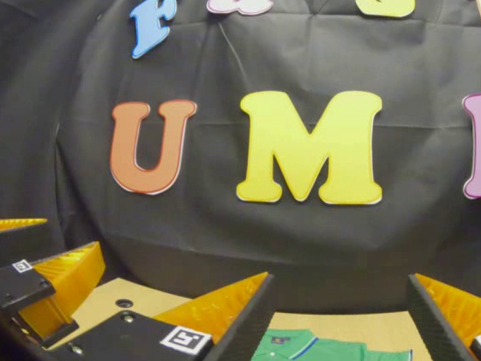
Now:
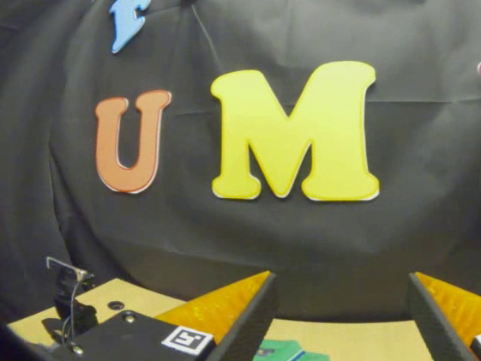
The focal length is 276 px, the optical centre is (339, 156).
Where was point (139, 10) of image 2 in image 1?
[163, 20]
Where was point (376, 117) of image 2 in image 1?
[381, 138]
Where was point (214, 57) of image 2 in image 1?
[243, 76]
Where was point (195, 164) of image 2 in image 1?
[218, 170]
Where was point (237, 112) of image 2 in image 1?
[263, 127]
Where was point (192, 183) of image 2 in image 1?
[214, 187]
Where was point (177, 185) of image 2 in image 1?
[199, 188]
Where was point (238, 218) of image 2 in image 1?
[258, 218]
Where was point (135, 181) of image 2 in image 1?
[153, 183]
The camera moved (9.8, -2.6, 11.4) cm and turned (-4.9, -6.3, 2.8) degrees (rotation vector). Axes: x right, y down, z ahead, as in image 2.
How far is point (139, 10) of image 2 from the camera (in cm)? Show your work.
In image 1: (163, 20)
Lens distortion: too large to triangulate
Depth ~ 58.0 cm
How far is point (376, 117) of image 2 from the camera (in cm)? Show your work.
In image 1: (381, 138)
Lens distortion: too large to triangulate
Depth ~ 53.6 cm
